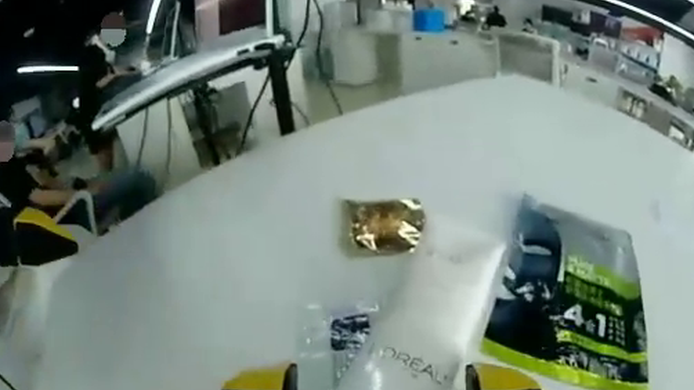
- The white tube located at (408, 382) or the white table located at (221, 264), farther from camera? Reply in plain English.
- The white table.
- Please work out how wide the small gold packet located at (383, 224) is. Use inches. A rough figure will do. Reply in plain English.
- Best guess: 2 inches.
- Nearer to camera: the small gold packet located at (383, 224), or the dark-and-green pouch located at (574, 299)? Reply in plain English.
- The dark-and-green pouch, by the look of it.
